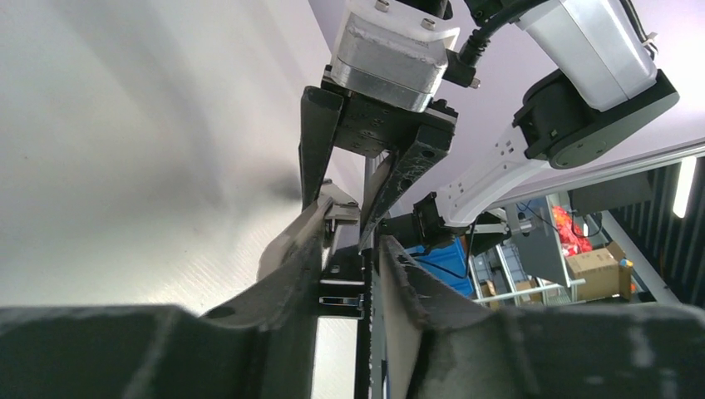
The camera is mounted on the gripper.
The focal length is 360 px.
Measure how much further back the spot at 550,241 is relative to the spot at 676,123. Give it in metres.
approximately 0.367 m
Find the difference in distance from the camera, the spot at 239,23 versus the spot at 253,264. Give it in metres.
approximately 0.093 m
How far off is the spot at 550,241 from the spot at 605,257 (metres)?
approximately 3.041 m
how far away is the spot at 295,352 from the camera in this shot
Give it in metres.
approximately 0.071 m
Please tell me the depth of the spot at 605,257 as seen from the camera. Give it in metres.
approximately 3.527 m
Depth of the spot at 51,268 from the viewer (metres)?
approximately 0.142 m
